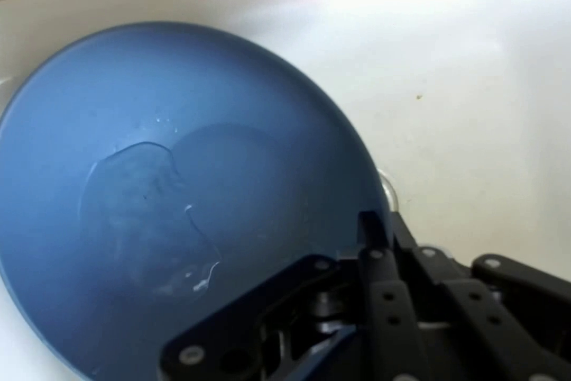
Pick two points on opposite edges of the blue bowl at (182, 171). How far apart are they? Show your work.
True size ≈ 15.7 cm
Edges: (6, 284), (308, 79)
Size in the image = √((308 − 6)² + (284 − 79)²) = 365 px
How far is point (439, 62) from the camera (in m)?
0.463
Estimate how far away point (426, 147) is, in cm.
48.2
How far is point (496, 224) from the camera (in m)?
0.527
